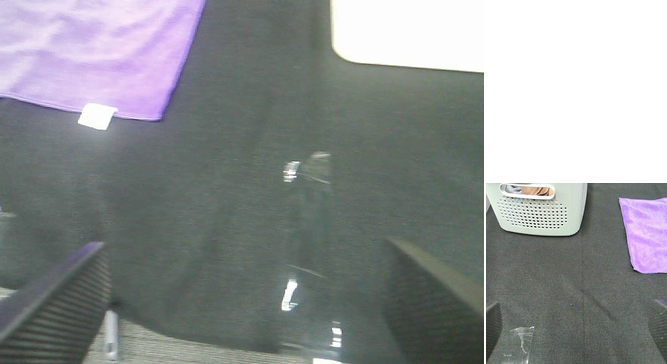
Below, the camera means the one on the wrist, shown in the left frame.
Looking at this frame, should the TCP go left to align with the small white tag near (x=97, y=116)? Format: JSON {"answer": true}
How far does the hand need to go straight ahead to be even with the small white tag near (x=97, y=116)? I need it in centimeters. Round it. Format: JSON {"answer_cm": 31}
